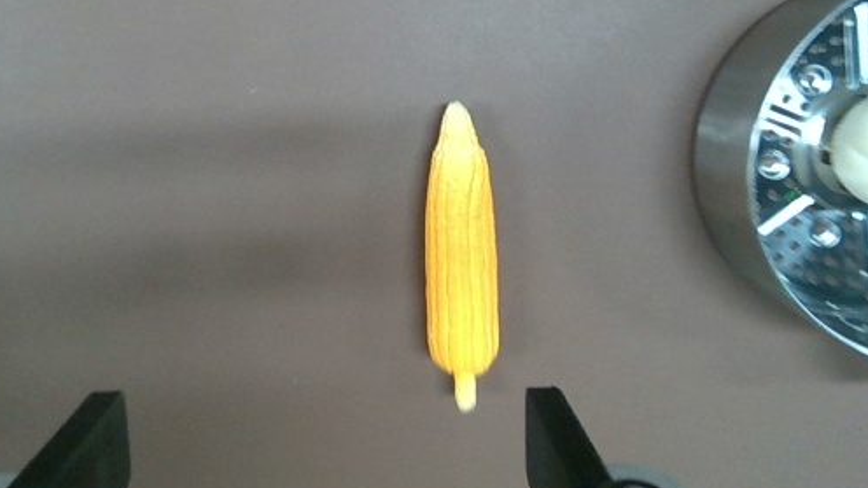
Query: The corn @ (x=461, y=247) — how long is it?
(A) 21 centimetres
(B) 11 centimetres
(C) 40 centimetres
Result: A
Query: Quick check: width of the corn @ (x=461, y=247)?
(A) 3 centimetres
(B) 5 centimetres
(C) 7 centimetres
(D) 10 centimetres
Result: B
